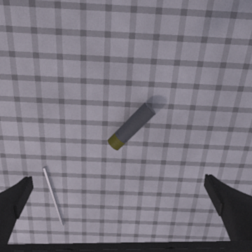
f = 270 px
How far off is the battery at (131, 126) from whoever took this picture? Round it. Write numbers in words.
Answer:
Nine inches
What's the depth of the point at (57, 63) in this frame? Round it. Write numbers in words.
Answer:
Nine inches
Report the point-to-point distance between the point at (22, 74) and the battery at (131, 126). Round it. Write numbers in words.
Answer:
Four inches
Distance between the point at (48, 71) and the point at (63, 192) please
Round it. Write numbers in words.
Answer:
Five inches
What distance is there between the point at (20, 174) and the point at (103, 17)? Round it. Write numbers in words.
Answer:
Seven inches
